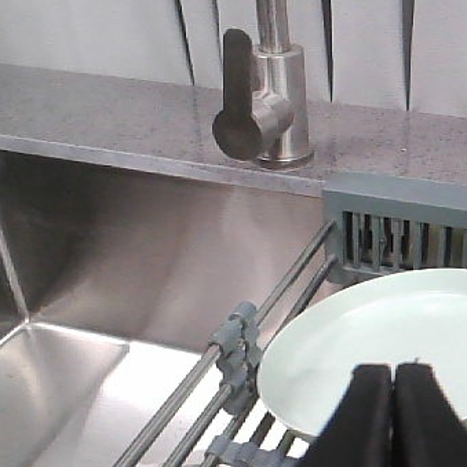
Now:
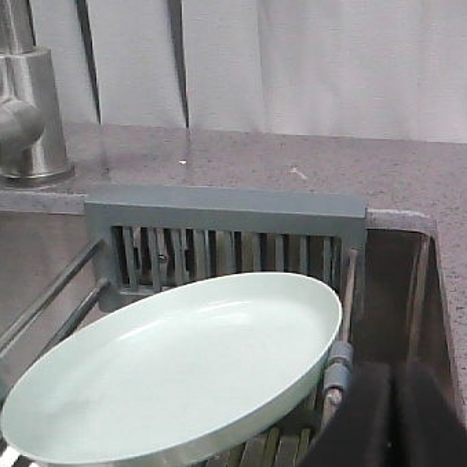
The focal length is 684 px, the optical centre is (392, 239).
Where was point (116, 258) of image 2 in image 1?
[344, 238]
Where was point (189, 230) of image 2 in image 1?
[407, 221]
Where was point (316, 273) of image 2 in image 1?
out of view
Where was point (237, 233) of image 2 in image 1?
[450, 228]
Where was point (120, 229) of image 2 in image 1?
[350, 214]
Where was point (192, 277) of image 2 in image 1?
[405, 259]
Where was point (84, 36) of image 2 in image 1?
[326, 22]
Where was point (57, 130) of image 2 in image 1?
[303, 119]
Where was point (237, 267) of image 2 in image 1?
[446, 256]
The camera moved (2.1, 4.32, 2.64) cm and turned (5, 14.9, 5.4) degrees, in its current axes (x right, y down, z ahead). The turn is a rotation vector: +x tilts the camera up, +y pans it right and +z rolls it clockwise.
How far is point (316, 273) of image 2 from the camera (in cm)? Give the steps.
In image 1: out of view, so can't triangulate
Depth ≈ 49.6 cm
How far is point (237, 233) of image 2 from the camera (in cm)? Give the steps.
In image 1: (450, 228)
Lens distortion: small
With the camera's turn undone = (450, 228) rotated by (-5, -14.9, -5.4) degrees = (272, 291)
Disparity in y = 291 - 233 = 58 px
Pixels from centre = 291 - 239 = 52 px
Depth = (focal length * move down - pixels from centre * move ahead) / disparity = (684 * 4.32 - 52 * 2.64) / 58 = (2954.88 - 137.28) / 58 = 2817.6 / 58 = 48.6 cm
